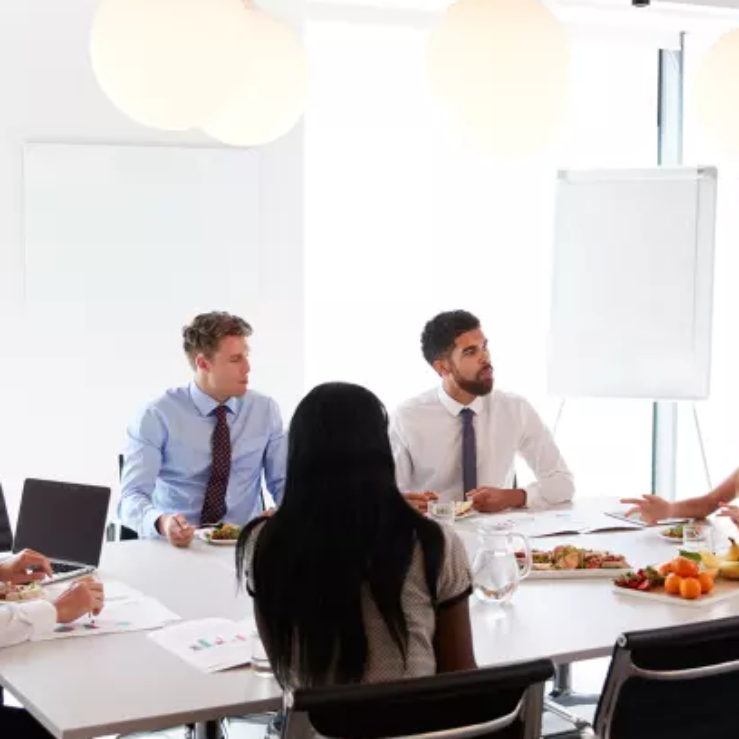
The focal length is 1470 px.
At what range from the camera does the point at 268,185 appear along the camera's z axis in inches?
264

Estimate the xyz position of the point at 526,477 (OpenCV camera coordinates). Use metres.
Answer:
(0.92, 0.64, 8.70)

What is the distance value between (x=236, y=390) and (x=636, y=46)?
13.5 feet

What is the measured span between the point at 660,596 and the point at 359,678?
1.07m

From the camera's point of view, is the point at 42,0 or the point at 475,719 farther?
the point at 42,0

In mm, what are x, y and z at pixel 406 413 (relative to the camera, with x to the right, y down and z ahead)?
(127, 151, 5031)

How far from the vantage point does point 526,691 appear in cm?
268

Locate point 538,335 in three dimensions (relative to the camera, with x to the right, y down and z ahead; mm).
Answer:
(946, -188, 8242)

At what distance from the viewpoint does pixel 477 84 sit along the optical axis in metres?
2.95

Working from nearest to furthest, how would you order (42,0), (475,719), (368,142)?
1. (475,719)
2. (42,0)
3. (368,142)

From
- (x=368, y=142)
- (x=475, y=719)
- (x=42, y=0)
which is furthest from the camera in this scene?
(x=368, y=142)

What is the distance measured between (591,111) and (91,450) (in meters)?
3.61

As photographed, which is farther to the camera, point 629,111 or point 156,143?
point 629,111

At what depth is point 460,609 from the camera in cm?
287

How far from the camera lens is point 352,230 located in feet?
24.9

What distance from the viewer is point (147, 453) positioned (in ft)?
15.8

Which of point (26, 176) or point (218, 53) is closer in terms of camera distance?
point (218, 53)

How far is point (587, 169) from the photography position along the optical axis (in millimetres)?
7461

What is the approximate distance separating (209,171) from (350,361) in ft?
5.00

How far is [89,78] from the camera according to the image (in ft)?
20.5

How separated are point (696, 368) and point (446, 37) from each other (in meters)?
4.57

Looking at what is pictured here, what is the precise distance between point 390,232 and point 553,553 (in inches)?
158

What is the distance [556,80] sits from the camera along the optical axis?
2987 mm
